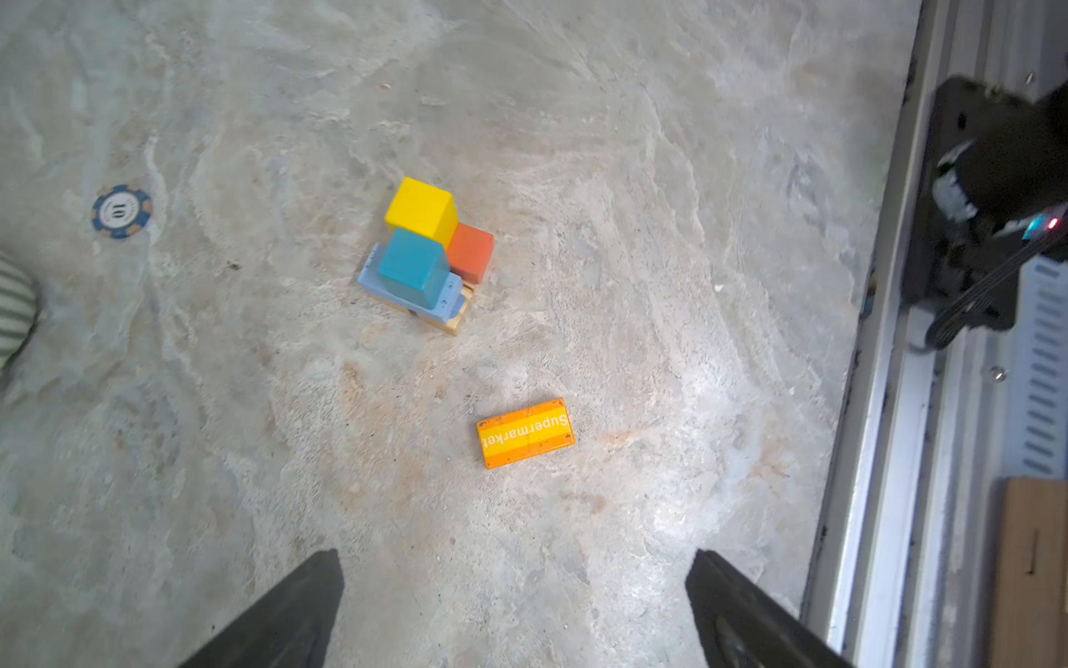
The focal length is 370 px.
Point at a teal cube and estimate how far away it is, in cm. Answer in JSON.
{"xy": [413, 270], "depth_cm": 21.3}
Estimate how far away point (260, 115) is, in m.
0.300
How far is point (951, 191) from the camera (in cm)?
29.0
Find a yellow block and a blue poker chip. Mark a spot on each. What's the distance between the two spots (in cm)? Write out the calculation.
Yellow block: at (520, 435), depth ≈ 23.5 cm
Blue poker chip: at (124, 207), depth ≈ 27.6 cm
Gap in the image plane ≈ 32.9 cm
Depth gap = 27.6 − 23.5 = 4.1 cm
Straight-line distance = √(gap in the image plane² + depth gap²) = √(32.9² + 4.1²) = 33.2 cm
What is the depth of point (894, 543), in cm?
23.6
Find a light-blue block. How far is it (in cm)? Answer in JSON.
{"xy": [450, 300], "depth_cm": 24.0}
